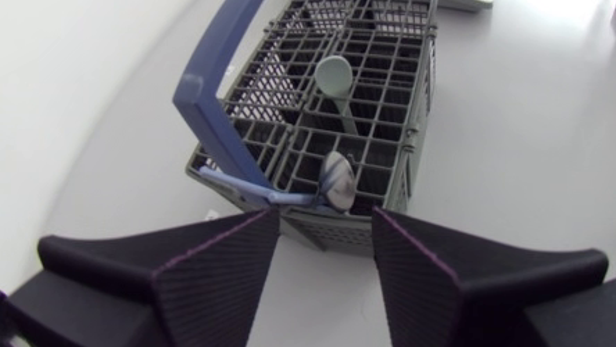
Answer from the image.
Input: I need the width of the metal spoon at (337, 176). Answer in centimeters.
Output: around 1.9 cm
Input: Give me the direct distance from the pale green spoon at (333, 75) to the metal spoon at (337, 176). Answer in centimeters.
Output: around 7.5 cm
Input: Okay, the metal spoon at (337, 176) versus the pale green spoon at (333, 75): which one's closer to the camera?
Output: the metal spoon
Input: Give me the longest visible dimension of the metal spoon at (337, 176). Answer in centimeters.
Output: around 3.0 cm
